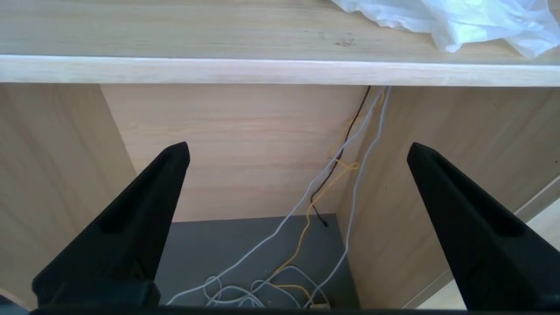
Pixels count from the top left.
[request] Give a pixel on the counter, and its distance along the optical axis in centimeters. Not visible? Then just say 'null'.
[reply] x=175, y=35, 19.1 cm
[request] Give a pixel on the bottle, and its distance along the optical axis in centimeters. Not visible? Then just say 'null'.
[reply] null
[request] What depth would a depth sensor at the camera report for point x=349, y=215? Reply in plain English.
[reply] Roughly 101.9 cm.
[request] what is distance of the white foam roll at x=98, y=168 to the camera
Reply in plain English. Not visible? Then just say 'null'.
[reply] null
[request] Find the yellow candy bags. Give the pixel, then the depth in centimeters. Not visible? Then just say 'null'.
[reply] null
